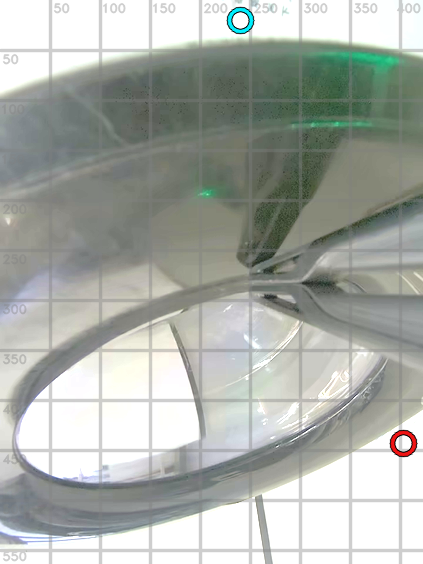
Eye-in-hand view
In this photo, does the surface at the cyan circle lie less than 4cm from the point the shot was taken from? No
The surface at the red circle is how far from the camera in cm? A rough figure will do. 58
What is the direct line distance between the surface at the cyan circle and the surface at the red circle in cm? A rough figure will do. 76
